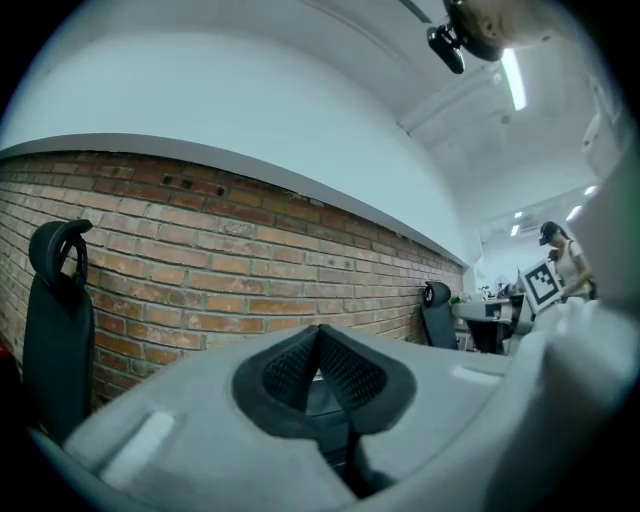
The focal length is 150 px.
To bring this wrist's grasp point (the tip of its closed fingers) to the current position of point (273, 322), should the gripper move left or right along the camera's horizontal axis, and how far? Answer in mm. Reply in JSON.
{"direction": "left", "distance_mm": 151}

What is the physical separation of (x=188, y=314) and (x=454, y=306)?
1.767m

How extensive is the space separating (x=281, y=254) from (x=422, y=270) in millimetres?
1058

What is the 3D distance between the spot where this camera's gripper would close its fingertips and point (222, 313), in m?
0.401

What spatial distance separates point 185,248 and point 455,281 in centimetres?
248.1

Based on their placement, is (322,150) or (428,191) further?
(428,191)

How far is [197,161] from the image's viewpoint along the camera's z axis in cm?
34.6

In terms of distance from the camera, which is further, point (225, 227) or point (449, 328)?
point (449, 328)

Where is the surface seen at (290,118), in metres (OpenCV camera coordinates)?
(-0.108, -0.510, 0.453)

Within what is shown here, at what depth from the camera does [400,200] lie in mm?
729

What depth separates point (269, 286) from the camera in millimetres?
456

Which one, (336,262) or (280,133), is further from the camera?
(336,262)

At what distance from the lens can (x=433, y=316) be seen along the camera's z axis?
0.795 metres

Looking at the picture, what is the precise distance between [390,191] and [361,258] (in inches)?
14.76

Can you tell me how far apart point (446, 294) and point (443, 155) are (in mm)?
2180

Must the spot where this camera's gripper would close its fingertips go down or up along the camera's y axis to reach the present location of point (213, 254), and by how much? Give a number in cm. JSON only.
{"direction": "up", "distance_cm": 4.9}

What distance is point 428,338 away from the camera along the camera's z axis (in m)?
0.711

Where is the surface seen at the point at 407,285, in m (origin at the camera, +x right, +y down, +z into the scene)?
(0.554, 0.205, 0.858)

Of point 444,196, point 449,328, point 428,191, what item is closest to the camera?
point 449,328

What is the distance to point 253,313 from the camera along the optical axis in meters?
0.413

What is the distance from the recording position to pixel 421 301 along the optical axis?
933 millimetres

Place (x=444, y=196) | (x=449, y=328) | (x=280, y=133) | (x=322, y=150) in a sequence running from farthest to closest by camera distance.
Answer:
1. (x=444, y=196)
2. (x=449, y=328)
3. (x=322, y=150)
4. (x=280, y=133)

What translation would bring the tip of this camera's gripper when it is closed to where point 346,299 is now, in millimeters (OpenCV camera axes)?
(104, 138, 487)

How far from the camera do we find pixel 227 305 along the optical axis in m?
0.380

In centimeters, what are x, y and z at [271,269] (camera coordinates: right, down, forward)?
(-15.3, 5.3, 47.0)

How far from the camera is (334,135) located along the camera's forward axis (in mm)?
561

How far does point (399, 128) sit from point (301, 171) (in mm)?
1556
